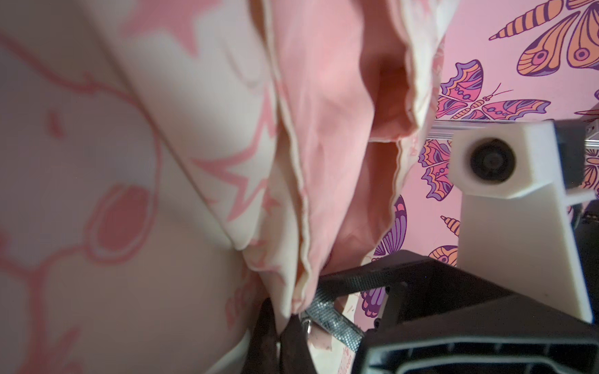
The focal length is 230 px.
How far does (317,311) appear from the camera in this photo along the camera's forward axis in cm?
10.7

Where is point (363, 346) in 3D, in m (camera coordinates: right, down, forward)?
(0.020, 0.046, 0.073)

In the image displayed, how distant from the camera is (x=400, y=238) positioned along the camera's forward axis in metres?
0.60

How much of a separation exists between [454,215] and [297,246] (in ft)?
2.07

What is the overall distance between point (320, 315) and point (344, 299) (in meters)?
0.01

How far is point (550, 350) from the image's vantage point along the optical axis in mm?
83

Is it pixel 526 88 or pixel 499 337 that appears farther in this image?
pixel 526 88

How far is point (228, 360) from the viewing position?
0.07m

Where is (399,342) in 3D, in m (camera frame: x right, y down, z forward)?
(0.031, 0.046, 0.076)

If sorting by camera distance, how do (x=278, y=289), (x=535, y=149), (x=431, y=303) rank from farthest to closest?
1. (x=431, y=303)
2. (x=535, y=149)
3. (x=278, y=289)

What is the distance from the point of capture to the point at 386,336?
7.7 cm

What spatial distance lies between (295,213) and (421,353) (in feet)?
0.20

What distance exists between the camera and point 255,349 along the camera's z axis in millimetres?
68

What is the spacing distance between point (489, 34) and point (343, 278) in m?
0.48

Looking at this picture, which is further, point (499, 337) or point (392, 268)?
point (392, 268)

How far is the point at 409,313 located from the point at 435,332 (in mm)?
60

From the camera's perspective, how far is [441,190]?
60.5cm

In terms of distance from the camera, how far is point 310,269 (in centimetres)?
7.9

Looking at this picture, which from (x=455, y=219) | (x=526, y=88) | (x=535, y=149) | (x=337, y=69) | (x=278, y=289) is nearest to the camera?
(x=337, y=69)

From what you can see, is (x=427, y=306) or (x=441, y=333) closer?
(x=441, y=333)

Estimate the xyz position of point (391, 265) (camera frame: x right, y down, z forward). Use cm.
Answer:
(4.9, 4.0, 12.9)

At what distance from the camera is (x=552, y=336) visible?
0.277 feet

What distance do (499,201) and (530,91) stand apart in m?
0.53
